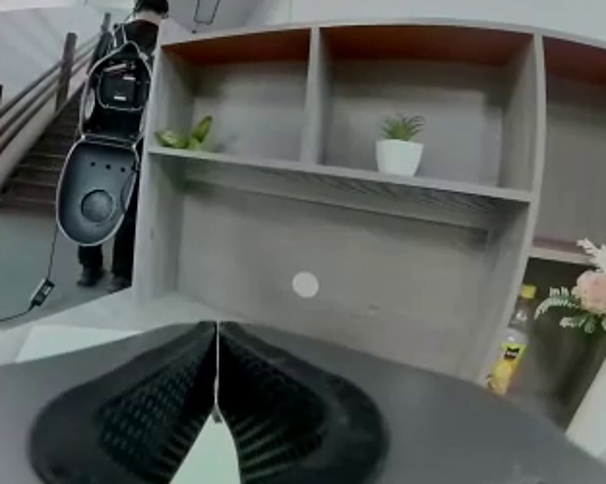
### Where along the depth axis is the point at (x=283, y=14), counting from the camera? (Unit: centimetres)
Looks like 182.9 cm.

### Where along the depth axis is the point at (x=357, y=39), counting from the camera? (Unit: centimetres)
Looks like 39.2 cm.

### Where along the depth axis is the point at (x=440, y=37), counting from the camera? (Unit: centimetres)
Looks like 35.5 cm.

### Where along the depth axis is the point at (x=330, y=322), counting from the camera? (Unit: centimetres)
Looks like 58.4 cm.

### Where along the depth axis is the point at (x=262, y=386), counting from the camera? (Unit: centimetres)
Looks like 9.1 cm.

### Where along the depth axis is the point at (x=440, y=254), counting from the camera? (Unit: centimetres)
Looks like 50.8 cm.

